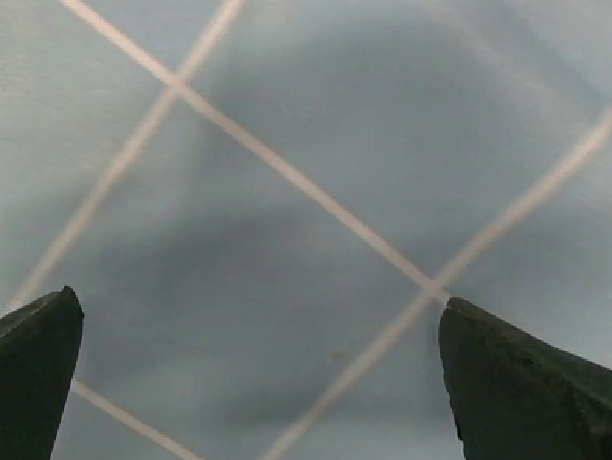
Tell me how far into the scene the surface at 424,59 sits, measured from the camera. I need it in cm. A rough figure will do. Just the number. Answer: 15
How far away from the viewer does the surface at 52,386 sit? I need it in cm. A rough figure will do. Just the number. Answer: 13
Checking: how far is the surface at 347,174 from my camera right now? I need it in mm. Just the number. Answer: 152
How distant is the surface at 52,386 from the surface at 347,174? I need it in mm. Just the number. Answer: 84
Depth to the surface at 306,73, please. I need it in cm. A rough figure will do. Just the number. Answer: 15
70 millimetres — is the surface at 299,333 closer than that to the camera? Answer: No.
